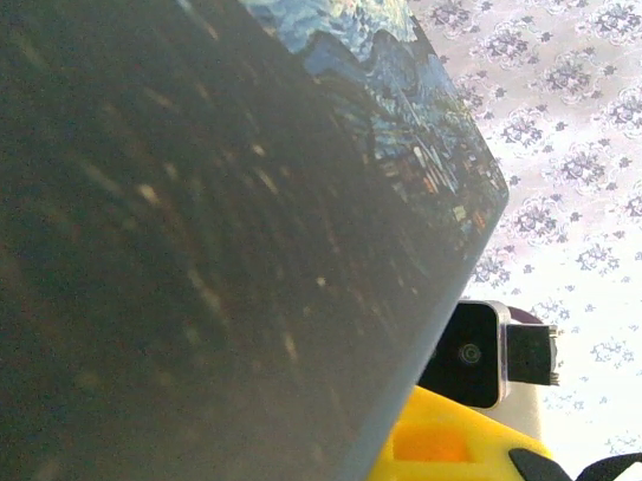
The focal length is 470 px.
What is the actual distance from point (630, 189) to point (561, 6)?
24.8cm

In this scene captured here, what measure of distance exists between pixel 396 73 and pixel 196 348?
2.64 inches

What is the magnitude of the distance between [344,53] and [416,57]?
0.100 ft

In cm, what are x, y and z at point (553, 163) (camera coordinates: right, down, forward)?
(29.7, -9.8, 58.0)

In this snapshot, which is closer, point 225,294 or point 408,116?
point 225,294

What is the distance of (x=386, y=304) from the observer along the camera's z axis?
0.07m

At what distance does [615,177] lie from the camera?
0.56 meters

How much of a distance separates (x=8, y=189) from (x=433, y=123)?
0.08 meters

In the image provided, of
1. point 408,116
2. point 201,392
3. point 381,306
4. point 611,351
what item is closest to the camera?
point 201,392

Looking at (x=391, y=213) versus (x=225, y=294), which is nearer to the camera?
(x=225, y=294)

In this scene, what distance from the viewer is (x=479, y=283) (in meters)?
0.61

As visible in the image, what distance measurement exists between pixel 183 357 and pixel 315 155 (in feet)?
0.10

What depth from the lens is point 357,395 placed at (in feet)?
0.18

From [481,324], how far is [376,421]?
0.14m

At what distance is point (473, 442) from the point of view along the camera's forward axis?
2.53 inches

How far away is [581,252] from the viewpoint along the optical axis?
1.888 feet

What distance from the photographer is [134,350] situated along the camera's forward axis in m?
0.04

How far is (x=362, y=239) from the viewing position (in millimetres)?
65

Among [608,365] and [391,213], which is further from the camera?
[608,365]

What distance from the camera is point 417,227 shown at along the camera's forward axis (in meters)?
0.08

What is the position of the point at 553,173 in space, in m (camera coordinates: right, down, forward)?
(0.297, -0.086, 0.581)

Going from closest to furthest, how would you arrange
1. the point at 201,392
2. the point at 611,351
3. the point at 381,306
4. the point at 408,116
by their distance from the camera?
the point at 201,392
the point at 381,306
the point at 408,116
the point at 611,351

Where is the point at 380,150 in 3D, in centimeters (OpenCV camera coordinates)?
(1.0, -1.5, 7.5)
